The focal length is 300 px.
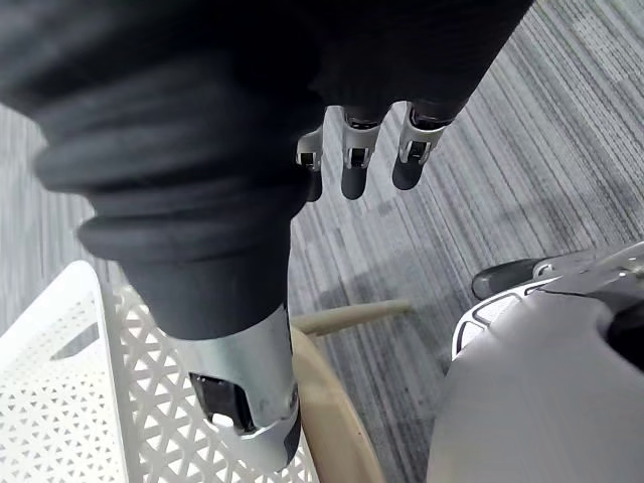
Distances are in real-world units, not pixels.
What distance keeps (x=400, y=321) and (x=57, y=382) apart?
526mm

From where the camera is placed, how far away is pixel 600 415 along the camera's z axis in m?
0.10

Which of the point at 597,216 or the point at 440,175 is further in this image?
the point at 440,175

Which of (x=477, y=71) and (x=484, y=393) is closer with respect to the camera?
(x=477, y=71)

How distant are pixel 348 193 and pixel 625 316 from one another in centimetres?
14.5

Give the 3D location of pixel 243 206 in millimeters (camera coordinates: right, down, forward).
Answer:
(-11, -8, 49)

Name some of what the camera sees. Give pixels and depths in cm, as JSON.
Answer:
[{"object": "floor", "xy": [444, 242], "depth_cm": 57.9}]

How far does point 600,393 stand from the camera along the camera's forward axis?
0.10 m

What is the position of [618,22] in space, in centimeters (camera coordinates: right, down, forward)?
(49.7, -37.7, 47.3)

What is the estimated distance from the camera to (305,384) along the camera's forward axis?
232 millimetres

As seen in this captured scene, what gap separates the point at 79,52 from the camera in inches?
1.38

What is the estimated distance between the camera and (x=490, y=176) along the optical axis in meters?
0.55

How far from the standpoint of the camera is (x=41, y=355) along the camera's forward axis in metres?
0.25

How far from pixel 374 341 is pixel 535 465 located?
1.791 feet

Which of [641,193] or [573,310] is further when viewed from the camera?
[641,193]

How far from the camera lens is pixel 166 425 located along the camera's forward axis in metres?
0.16

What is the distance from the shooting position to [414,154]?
15.7 centimetres

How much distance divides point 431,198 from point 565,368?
0.52 metres
